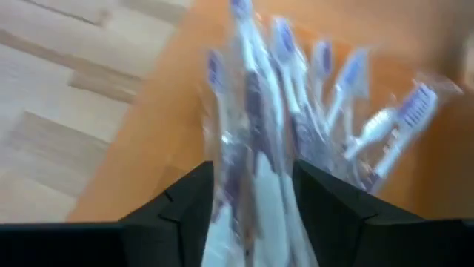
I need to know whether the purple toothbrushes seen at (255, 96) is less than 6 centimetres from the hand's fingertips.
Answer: yes
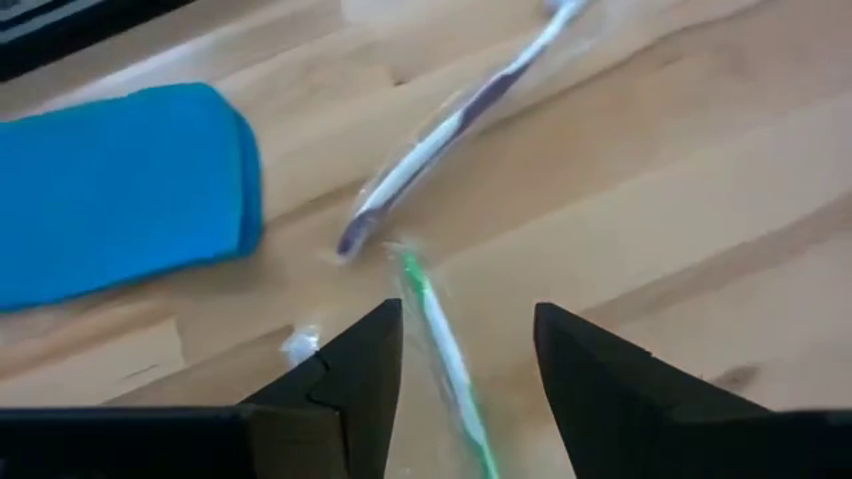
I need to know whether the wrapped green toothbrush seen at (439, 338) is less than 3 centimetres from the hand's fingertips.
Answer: no
